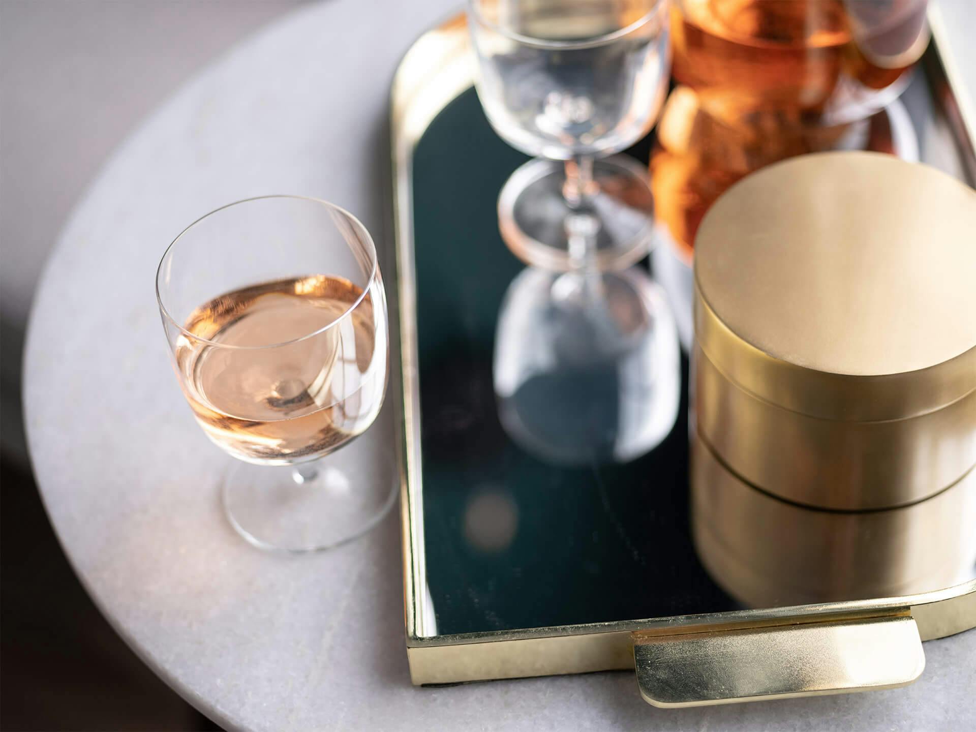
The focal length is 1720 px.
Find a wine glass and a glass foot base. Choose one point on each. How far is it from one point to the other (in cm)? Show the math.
Wine glass: pixel (282, 360), depth ≈ 57.8 cm
Glass foot base: pixel (303, 506), depth ≈ 65.1 cm
Difference in the image plane ≈ 5.5 cm
Depth difference = 65.1 - 57.8 = 7.3 cm
Total distance = √(difference in the image plane² + depth difference²) = √(5.5² + 7.3²) = 9.1 cm
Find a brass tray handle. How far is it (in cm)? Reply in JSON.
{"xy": [778, 660], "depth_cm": 56.6}
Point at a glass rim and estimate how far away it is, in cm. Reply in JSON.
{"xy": [293, 340], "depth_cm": 58.2}
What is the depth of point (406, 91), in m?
0.79
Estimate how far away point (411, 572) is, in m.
0.60
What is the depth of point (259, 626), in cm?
61.0
